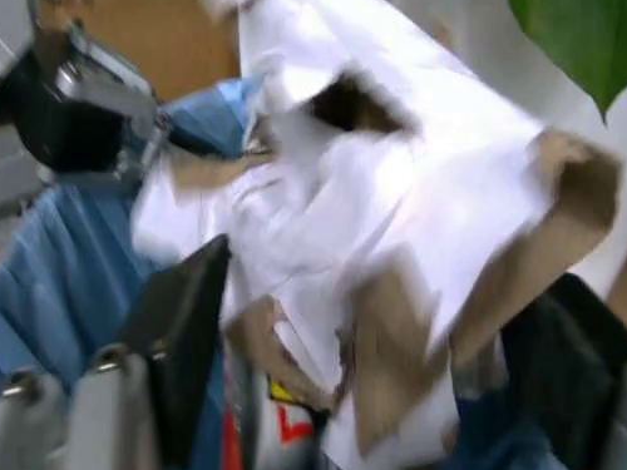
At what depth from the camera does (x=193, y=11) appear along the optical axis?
81.3cm

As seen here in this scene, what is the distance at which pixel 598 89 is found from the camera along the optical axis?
0.915 feet

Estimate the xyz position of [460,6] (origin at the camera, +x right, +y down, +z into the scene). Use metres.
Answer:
(0.142, -0.165, 0.394)

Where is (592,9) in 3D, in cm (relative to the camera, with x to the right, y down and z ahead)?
(18.3, -11.1, 26.7)

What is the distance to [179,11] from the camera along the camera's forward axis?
0.798 m

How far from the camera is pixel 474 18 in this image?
1.274 feet

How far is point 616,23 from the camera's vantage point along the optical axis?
10.33 inches

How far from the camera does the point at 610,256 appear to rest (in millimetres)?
481

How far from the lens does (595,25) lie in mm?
268

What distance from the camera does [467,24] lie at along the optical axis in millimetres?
396

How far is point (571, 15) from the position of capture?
0.272m
